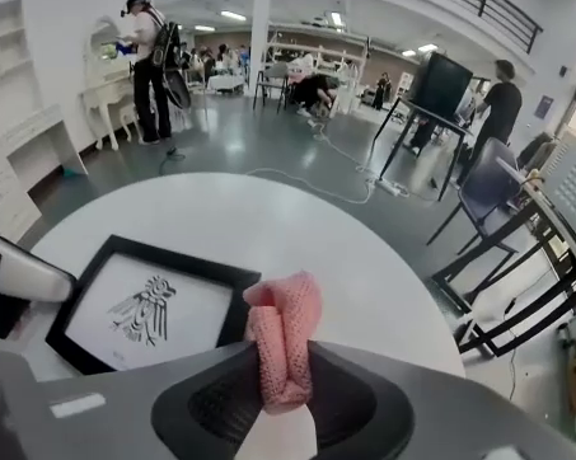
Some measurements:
Is the pink cloth @ (282, 342) less than 10 centimetres away from where the picture was taken? Yes or no?
yes
the worktop @ (299, 231) or the point at (129, 178) nearer to camera
the worktop @ (299, 231)
Length of the straight line joining the point at (425, 347) and the point at (129, 178)? No need to be exact. Write numbers in words.
two hundred two centimetres
